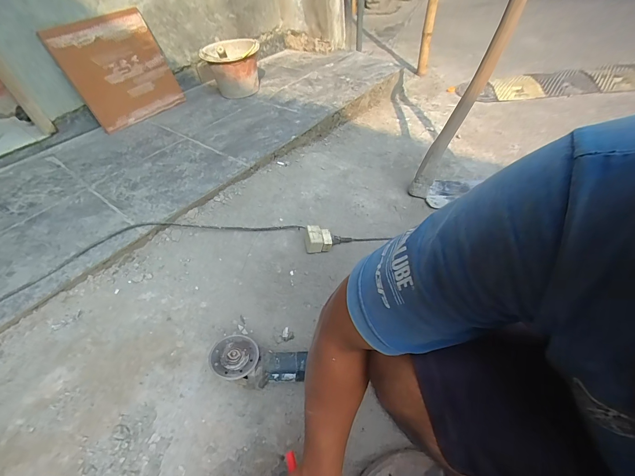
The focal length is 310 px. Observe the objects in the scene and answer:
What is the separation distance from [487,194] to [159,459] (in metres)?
0.70

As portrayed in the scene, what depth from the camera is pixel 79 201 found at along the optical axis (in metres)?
1.06

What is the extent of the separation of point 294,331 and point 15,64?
5.098 ft

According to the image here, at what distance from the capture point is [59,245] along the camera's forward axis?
90.1 centimetres

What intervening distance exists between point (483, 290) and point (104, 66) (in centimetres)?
180.4

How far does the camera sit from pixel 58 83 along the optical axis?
4.431 ft

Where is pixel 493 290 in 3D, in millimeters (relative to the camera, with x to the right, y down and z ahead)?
(111, 33, 197)

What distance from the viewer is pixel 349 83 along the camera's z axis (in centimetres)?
155.2

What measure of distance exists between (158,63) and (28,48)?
478 mm

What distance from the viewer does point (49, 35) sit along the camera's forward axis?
1270 millimetres

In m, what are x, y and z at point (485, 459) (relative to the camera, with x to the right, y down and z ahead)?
(0.159, 0.210, 0.296)

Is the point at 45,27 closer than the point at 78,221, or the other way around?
the point at 78,221

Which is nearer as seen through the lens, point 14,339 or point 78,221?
point 14,339

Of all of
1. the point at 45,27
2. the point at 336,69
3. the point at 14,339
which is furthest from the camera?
the point at 336,69

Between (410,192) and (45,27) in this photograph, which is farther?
(45,27)

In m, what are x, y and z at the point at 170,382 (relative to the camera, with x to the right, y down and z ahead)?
(-0.316, 0.311, 0.672)

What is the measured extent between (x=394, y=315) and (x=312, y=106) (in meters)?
1.33

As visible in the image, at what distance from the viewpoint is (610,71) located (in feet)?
5.61

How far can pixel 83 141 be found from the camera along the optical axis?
138.7 centimetres

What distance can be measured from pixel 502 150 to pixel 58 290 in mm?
1622

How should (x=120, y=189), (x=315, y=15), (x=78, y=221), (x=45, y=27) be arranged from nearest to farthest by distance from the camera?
(x=78, y=221), (x=120, y=189), (x=45, y=27), (x=315, y=15)

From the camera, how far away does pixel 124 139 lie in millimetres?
1373

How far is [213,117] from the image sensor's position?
1.46 m
